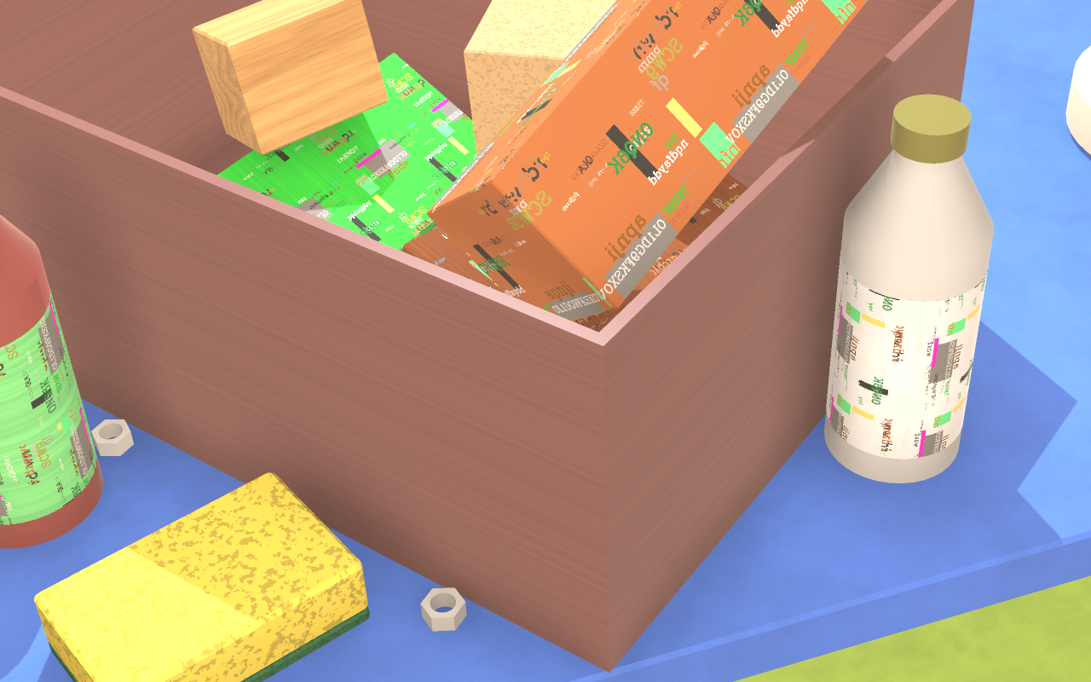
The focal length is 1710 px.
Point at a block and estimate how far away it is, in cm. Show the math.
Position in the image: (290, 69)
Edge pixels: (213, 94), (371, 41)
Span in pixels = sqrt((371 - 213)**2 + (94 - 41)**2) = 167 px
True span ~ 8.3 cm
Depth = focal length * true span / span in pixels = 1710 * 8.3 / 167 = 85.0 cm
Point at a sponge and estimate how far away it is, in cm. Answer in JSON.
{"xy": [210, 595], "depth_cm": 67.7}
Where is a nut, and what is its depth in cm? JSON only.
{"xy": [112, 431], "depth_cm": 79.8}
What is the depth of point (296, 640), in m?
0.685
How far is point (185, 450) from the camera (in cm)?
78.9
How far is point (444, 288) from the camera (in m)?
0.607
